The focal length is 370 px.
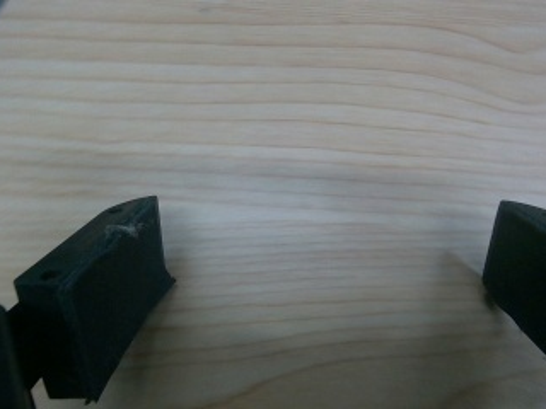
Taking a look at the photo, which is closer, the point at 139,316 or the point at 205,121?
the point at 139,316

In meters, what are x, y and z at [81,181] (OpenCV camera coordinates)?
(-0.058, -0.007, 0.115)

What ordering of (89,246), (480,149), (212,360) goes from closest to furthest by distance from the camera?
(89,246) → (212,360) → (480,149)

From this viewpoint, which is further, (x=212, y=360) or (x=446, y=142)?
(x=446, y=142)

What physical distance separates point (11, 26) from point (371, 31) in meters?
0.139

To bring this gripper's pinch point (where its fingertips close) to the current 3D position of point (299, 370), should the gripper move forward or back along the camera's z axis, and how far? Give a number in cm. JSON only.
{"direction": "back", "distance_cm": 2.4}

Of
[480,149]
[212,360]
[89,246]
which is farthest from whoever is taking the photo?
[480,149]

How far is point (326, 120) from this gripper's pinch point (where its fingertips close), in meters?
0.037

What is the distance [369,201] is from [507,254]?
0.131ft

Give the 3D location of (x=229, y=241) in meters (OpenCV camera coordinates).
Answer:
(-0.012, 0.010, 0.105)

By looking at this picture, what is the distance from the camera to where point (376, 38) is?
0.454 ft

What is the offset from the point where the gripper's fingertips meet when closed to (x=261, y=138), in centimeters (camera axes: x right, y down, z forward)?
(-1.8, -2.9, 0.6)

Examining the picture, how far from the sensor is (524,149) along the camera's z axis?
0.375ft

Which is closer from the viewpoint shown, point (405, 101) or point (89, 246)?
point (89, 246)

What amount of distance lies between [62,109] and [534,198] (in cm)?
15.4

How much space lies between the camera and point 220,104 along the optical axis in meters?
0.126

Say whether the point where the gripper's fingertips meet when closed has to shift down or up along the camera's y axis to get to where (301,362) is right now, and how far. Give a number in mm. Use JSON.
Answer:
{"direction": "down", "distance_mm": 31}

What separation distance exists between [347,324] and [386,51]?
9.9 centimetres

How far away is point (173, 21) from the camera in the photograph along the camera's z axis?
0.477 ft

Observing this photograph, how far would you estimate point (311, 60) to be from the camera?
0.134 m

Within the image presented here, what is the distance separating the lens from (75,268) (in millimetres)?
63

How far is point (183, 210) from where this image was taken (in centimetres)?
10.9

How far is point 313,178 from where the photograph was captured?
4.42 inches

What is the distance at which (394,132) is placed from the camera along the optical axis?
4.68 inches

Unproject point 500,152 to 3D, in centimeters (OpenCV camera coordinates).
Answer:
(7.3, -1.7, 11.4)

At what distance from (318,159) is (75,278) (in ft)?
0.249
